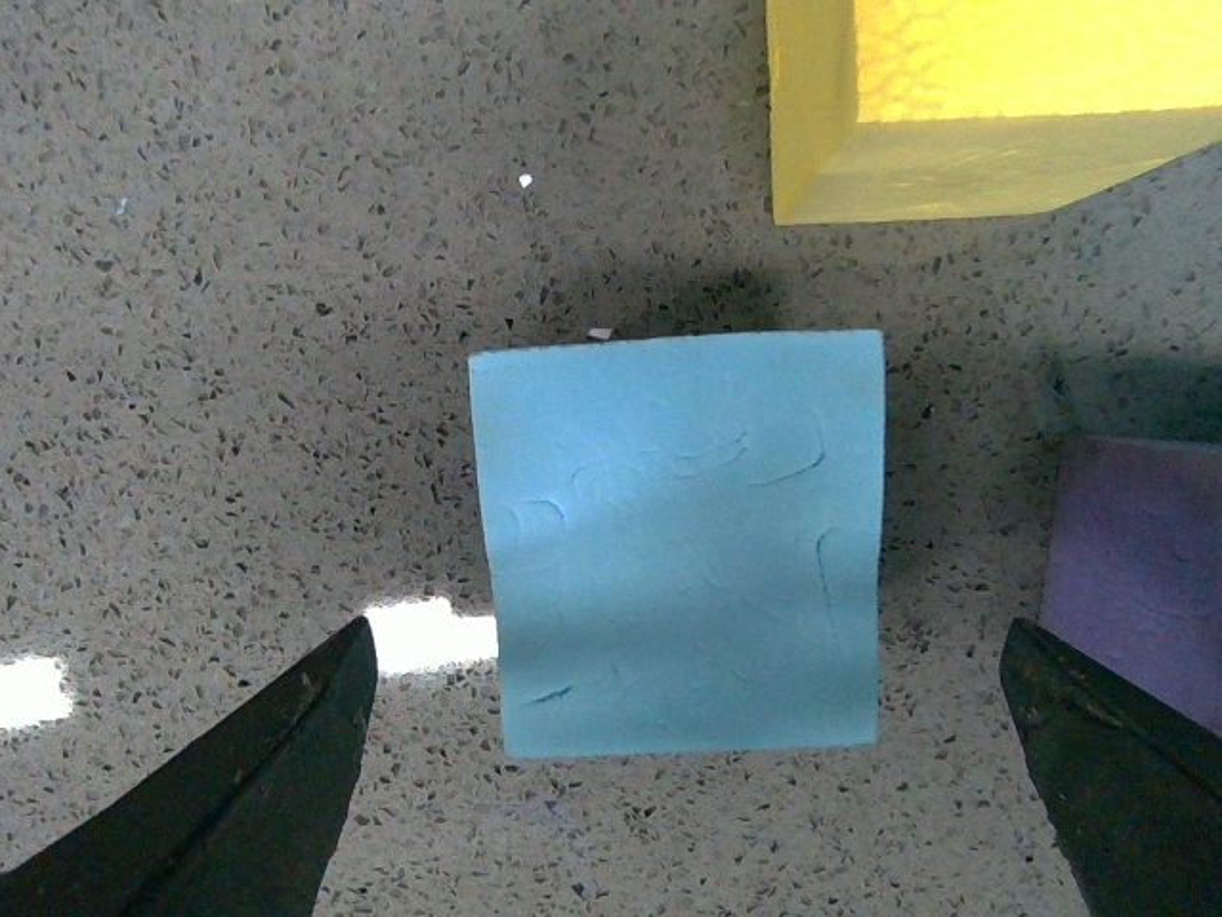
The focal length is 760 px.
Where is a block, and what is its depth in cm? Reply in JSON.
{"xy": [680, 488], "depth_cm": 10.6}
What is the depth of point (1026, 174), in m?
0.122
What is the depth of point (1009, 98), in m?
0.091
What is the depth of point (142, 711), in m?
0.171
